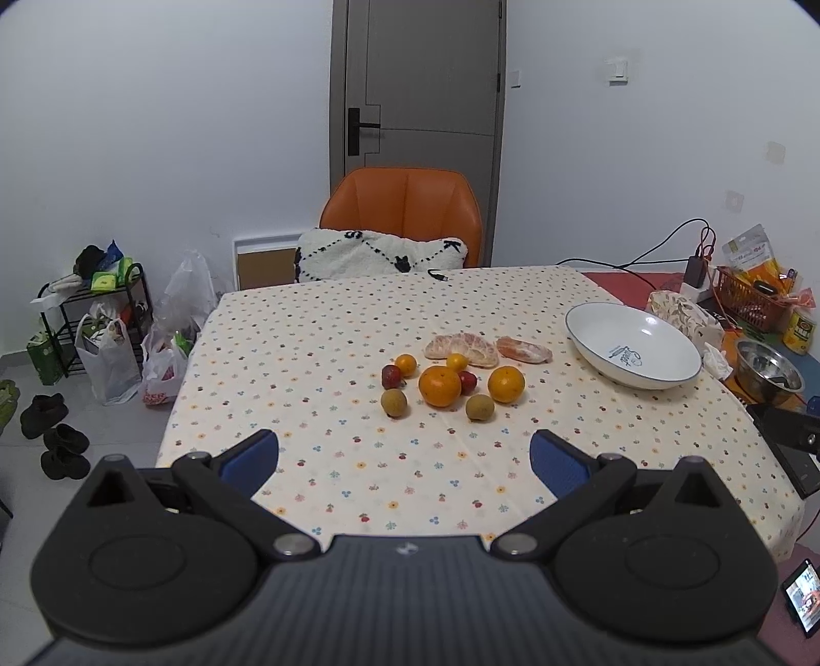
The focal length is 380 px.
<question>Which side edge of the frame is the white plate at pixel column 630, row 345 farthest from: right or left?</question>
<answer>left</answer>
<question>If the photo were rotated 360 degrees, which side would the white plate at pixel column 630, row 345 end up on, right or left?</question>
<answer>right</answer>
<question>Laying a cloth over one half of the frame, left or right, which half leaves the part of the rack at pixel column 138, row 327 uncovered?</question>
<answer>right</answer>
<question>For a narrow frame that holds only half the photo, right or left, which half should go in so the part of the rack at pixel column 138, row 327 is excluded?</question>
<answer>right</answer>
